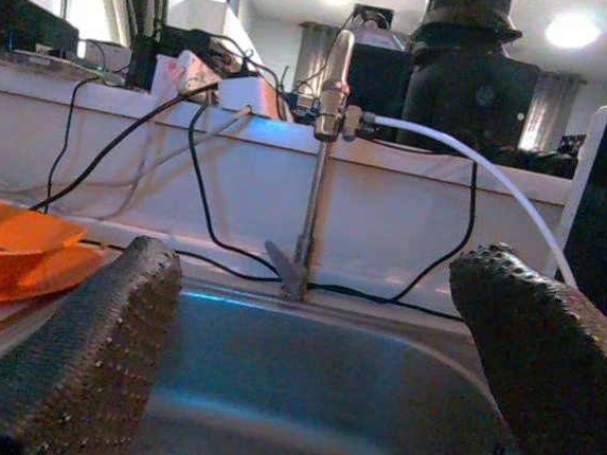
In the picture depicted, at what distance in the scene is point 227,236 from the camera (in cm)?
61.7

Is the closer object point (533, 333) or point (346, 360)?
point (533, 333)

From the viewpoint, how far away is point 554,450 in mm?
69

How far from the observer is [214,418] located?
1.822 ft

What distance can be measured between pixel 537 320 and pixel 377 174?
1.738 ft

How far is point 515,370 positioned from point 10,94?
726 millimetres

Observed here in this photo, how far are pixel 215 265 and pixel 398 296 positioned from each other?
0.889ft

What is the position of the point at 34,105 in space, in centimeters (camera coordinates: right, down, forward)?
(-38.6, -17.5, 59.5)

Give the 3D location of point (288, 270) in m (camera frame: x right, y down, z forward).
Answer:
(-0.020, 0.056, 0.557)

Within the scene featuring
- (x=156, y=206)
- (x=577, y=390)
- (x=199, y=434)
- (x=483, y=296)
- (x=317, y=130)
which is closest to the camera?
(x=577, y=390)

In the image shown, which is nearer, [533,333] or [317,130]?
[533,333]

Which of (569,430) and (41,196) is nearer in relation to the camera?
(569,430)

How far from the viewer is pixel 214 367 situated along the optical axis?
0.56m

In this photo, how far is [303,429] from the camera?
1.841 feet

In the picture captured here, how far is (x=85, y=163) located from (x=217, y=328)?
306 millimetres

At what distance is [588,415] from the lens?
0.06 m

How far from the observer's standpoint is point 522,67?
0.63 m

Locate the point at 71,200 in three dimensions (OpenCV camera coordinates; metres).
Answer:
(-0.343, -0.040, 0.616)

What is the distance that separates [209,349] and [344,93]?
0.37 m

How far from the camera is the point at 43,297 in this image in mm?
443

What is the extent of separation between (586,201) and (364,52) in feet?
1.25

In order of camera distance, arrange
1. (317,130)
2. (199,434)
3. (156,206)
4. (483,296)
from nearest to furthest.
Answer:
(483,296)
(317,130)
(199,434)
(156,206)

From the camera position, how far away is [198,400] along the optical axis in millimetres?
561
